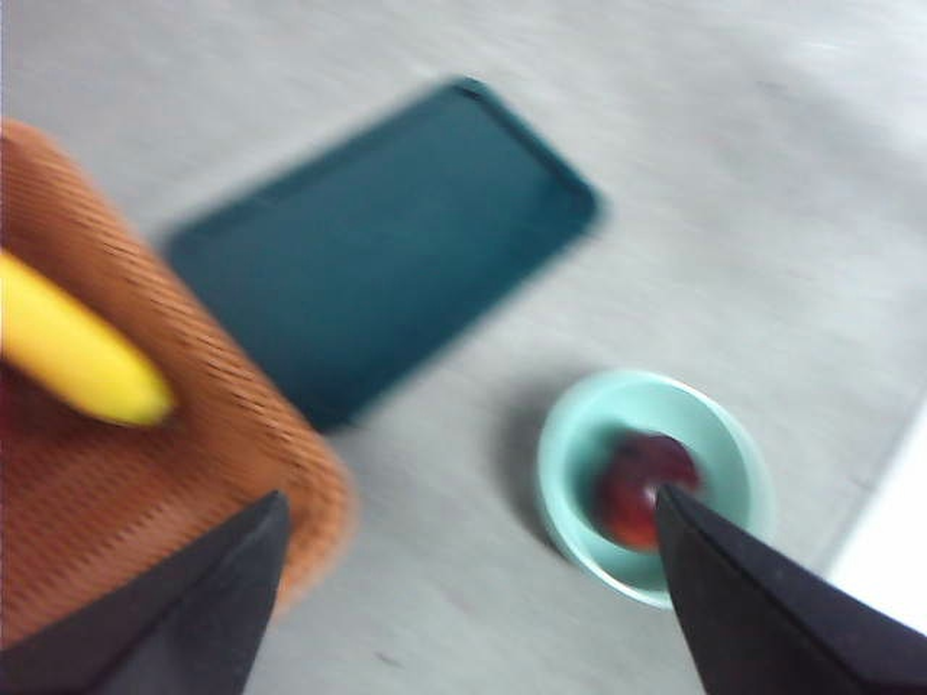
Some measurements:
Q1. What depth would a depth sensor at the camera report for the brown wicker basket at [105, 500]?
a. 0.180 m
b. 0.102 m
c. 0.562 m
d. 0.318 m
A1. d

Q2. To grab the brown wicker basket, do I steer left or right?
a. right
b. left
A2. b

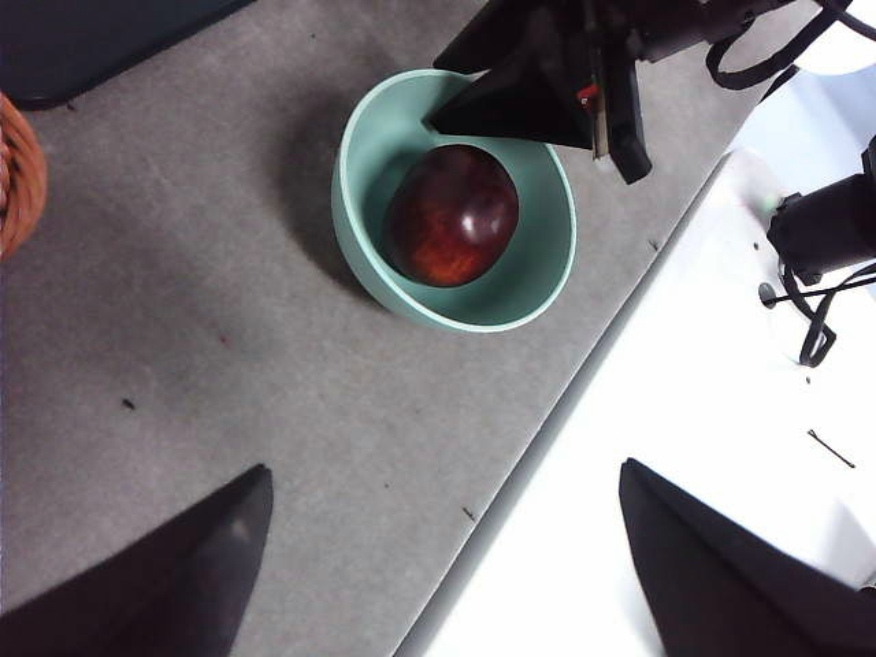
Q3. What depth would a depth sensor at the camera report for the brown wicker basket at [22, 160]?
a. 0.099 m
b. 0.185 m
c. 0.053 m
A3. b

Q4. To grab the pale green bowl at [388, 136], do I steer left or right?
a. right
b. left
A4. b

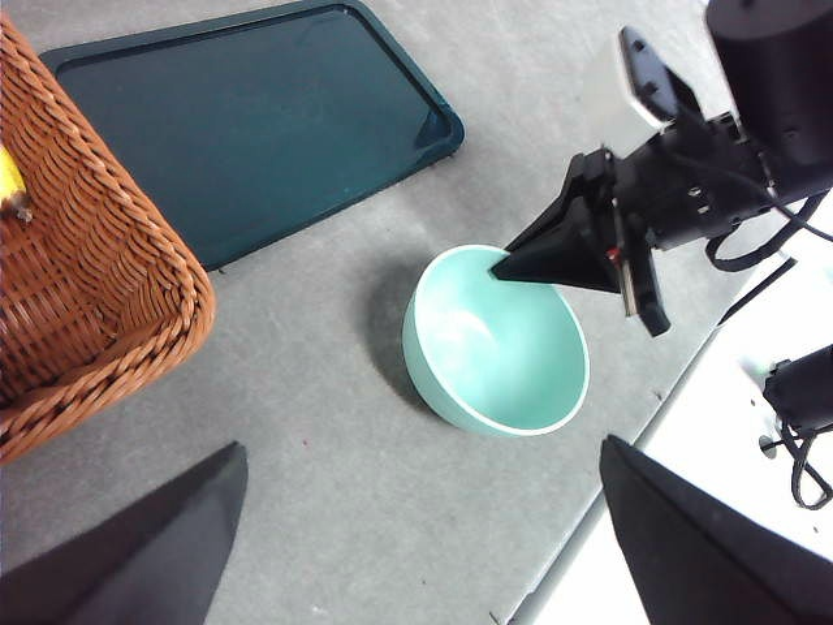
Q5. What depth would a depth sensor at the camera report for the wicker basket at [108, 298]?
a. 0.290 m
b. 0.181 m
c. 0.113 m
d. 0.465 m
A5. a

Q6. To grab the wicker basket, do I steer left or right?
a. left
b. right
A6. a

